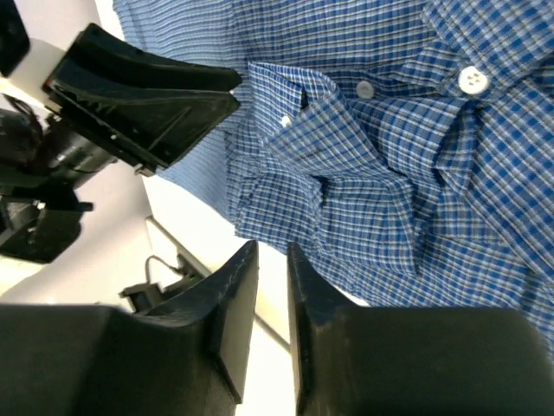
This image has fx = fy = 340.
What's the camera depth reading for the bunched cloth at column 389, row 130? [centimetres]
18.9
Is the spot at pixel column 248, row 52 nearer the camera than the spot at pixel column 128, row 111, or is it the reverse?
spot at pixel column 128, row 111
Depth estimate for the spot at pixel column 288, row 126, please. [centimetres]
21.5
